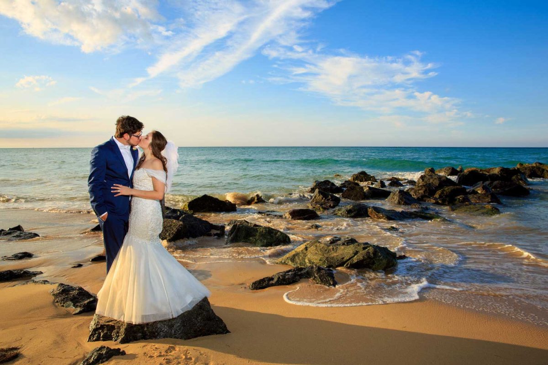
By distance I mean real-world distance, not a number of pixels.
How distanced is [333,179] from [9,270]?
26303 mm

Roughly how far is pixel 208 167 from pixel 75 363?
128 feet

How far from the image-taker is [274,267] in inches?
274

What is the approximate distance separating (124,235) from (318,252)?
404 cm

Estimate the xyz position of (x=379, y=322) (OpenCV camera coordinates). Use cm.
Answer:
(136, 181, 442)

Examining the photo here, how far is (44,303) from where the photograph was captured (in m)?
4.77

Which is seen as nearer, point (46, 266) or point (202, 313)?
point (202, 313)

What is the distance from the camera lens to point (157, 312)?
3.65 meters

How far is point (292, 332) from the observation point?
408cm

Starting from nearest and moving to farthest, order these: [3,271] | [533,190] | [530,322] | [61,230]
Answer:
[530,322] < [3,271] < [61,230] < [533,190]

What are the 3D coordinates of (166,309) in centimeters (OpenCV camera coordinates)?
(-115, 136, 368)

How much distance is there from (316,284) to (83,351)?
3.48 m

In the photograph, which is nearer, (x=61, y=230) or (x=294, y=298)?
(x=294, y=298)

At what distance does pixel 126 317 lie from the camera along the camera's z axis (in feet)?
11.9

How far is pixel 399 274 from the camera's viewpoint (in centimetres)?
646

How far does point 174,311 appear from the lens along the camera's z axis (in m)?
3.70

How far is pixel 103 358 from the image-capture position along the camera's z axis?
327 centimetres

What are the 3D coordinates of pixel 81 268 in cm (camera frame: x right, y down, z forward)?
(-378, 170, 674)

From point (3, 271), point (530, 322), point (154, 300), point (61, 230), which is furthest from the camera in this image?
point (61, 230)

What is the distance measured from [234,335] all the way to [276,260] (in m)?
3.44

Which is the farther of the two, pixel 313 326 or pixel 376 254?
pixel 376 254

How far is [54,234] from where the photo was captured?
10.1m

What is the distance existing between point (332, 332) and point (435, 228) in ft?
27.1
